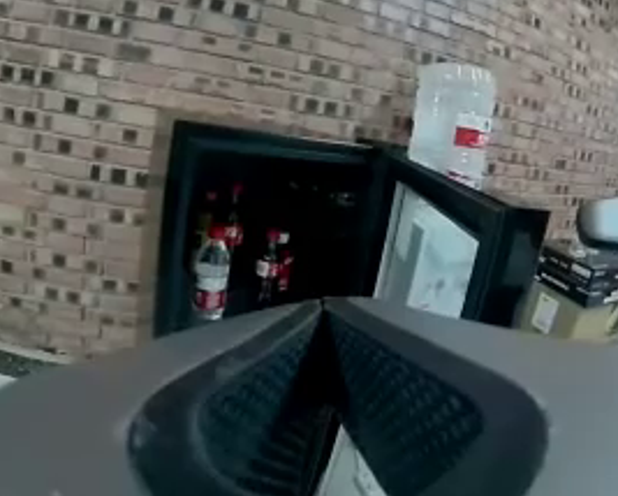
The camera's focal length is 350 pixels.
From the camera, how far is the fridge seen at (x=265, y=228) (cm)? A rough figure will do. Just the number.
79
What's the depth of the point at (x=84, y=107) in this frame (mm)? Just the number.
854
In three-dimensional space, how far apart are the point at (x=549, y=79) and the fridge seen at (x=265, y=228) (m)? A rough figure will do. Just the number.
1.46
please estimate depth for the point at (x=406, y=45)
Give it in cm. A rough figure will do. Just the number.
103
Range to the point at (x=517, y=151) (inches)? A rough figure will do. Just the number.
54
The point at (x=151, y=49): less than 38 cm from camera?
No.
